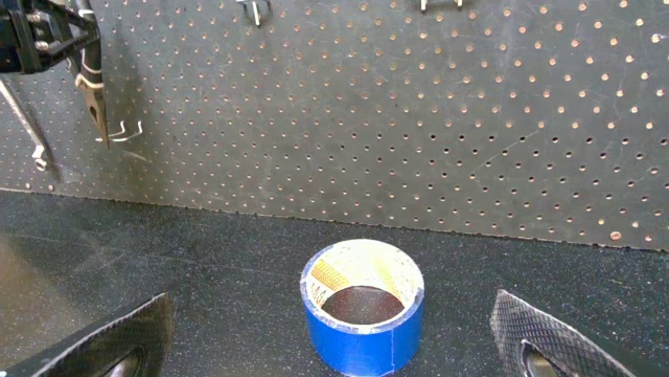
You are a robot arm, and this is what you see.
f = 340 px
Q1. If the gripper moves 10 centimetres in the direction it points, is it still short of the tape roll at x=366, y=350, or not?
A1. No.

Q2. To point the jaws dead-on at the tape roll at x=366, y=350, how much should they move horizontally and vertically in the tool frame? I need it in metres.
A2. 0.020 metres right and 0.123 metres down.

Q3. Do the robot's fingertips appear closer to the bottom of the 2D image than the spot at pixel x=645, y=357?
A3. No.

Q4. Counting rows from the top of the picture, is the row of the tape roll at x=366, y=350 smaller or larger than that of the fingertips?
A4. Larger.

